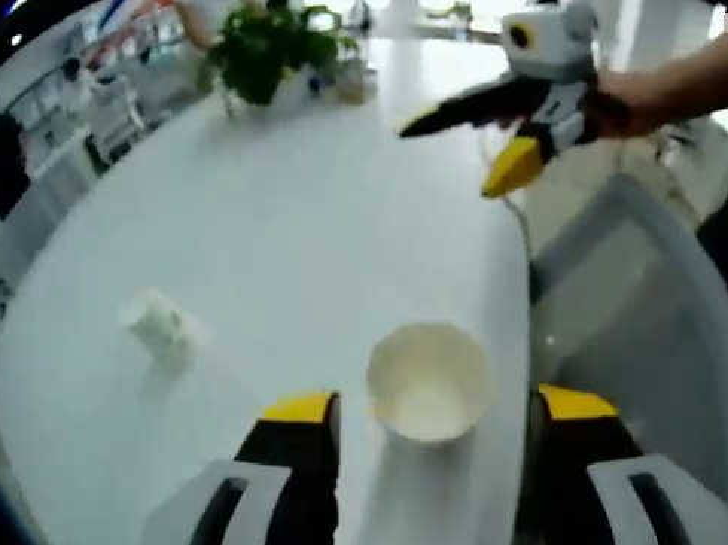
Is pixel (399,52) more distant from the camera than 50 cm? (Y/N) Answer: Y.
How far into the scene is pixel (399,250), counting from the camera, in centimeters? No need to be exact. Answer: 37
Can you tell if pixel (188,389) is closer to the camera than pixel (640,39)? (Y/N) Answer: Y.
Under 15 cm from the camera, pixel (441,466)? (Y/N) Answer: N.
